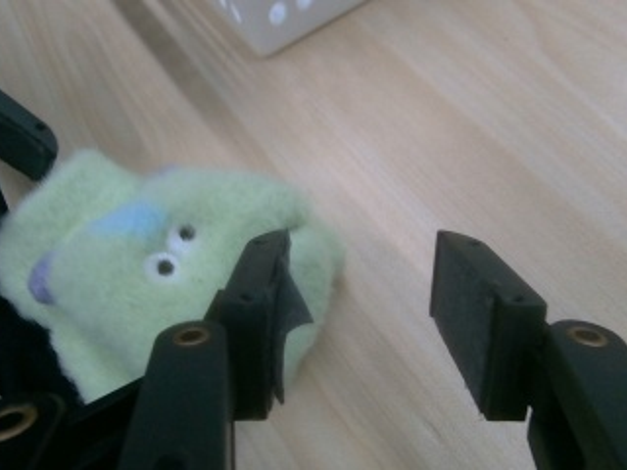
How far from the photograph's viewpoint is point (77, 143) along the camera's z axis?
0.21 meters

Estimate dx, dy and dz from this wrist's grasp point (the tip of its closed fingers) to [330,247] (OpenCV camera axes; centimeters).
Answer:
(-0.5, -0.2, 4.1)

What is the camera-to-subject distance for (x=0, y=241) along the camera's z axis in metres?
0.14

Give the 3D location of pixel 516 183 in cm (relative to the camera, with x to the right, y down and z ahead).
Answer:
(8.2, -2.1, 16.9)

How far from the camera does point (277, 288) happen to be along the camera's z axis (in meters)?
0.08

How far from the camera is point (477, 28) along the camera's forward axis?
0.21 meters

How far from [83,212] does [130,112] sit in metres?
0.09

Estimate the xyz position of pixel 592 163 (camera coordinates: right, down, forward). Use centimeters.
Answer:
(11.3, -2.9, 16.8)

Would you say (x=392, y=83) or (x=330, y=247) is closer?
(x=330, y=247)

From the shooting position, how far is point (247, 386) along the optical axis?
73 millimetres

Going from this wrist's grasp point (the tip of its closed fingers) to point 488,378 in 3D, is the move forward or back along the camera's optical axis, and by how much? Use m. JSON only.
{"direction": "back", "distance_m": 0.037}

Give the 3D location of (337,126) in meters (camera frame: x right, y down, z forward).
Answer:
(0.011, -0.049, 0.192)

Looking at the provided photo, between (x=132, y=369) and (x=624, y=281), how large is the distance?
16.1cm

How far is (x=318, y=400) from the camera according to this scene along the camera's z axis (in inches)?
5.68

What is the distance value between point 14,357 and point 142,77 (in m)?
0.17

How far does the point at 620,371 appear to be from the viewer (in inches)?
2.33

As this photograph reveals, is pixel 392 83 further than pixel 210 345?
Yes

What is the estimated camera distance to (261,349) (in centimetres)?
7.2

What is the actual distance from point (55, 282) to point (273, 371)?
8.4cm

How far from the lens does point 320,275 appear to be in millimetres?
130

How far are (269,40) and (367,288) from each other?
5.08 inches

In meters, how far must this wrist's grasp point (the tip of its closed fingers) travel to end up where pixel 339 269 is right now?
0.05

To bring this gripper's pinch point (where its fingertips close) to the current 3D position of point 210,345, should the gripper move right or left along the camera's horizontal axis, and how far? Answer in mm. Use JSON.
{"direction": "left", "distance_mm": 27}

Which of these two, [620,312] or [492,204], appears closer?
[620,312]

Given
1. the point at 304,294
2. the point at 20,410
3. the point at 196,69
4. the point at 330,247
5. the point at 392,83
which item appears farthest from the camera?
the point at 196,69

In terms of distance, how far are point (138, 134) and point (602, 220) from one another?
0.667 ft

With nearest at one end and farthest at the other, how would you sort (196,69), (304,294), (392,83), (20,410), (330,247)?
(20,410), (304,294), (330,247), (392,83), (196,69)
